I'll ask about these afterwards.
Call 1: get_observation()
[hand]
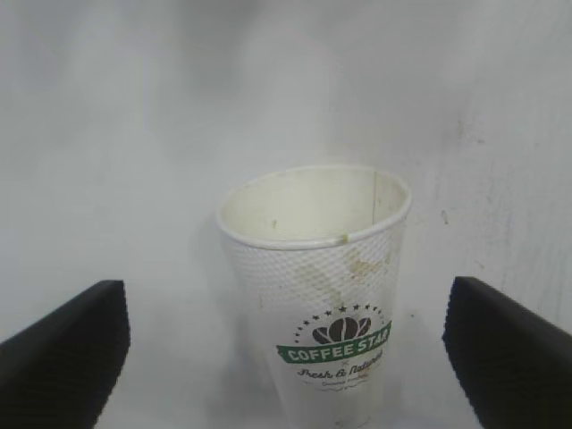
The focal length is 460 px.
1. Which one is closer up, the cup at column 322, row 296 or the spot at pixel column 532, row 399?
The spot at pixel column 532, row 399.
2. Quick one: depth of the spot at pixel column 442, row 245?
Around 10.2in.
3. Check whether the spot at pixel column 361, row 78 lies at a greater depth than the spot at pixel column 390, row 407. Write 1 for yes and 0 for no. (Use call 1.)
0
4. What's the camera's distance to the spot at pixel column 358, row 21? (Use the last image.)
Around 8.0in.
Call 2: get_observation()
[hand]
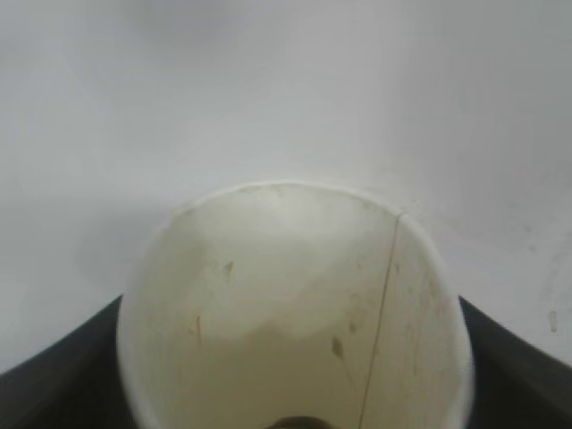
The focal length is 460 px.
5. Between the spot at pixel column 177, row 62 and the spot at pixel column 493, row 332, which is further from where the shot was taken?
The spot at pixel column 177, row 62.
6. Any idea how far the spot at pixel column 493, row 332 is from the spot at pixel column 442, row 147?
Around 2.7in.
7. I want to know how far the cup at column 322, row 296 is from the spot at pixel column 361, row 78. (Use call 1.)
Around 4.1in.
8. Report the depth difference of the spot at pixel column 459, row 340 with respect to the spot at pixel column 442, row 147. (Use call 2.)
Around -2.0in.
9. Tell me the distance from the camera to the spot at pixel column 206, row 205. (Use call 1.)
Around 10.9in.
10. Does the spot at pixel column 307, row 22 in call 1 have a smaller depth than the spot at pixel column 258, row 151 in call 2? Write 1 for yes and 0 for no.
0
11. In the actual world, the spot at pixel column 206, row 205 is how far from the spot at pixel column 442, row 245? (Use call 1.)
Around 5.5in.
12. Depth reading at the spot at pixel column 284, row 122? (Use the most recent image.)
Around 5.6in.
